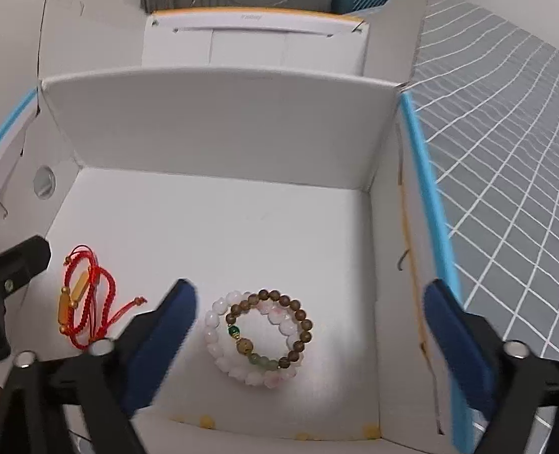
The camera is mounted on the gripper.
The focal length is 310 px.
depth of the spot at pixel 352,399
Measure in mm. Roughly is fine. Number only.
192
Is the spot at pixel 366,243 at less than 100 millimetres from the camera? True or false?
False.
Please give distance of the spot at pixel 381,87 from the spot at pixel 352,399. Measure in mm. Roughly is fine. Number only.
225
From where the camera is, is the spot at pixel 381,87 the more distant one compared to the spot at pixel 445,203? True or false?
False.
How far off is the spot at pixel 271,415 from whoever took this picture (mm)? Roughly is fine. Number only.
187
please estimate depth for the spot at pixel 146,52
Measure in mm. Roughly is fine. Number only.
401
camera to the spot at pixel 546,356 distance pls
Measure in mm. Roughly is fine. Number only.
187
